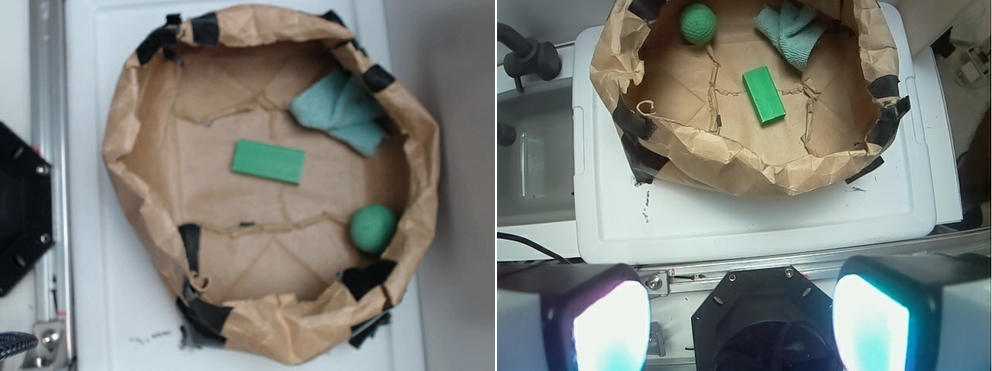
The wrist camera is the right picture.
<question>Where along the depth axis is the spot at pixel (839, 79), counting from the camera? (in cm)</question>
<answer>30.2 cm</answer>
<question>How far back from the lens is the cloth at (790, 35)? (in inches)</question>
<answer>11.0 in</answer>
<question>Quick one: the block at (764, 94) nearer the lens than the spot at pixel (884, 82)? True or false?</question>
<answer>false</answer>
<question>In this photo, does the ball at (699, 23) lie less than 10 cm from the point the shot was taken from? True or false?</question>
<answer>false</answer>
